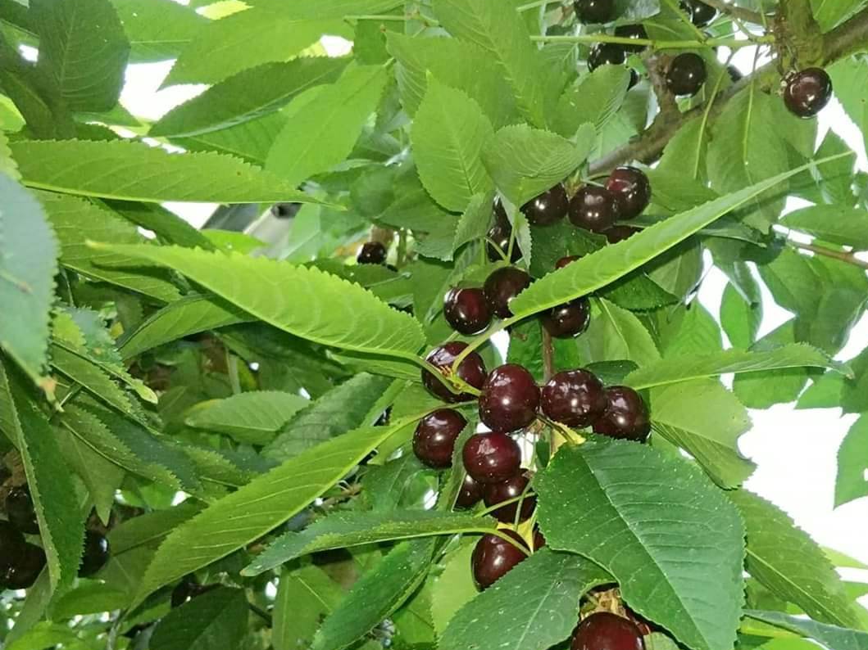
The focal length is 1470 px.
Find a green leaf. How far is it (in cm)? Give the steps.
Position in the image: (292, 300)
Edges: (102, 246), (421, 344)
Size in pixels = sqrt((421 - 102)^2 + (344 - 246)^2) = 334 px
Physical size ≈ 11.2 cm
Depth = focal length * physical size / size in pixels = 1470 * 11.2 / 334 = 49.3 cm
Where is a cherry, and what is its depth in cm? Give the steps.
Position in the image: (574, 398)
Edges: (541, 398), (605, 398)
Size in pixels = 605 - 541 = 64 px
Physical size ≈ 2.5 cm
Depth = focal length * physical size / size in pixels = 1470 * 2.5 / 64 = 57.4 cm
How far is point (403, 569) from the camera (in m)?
0.555
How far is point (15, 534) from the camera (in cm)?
75.4
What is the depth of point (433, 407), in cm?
62.1
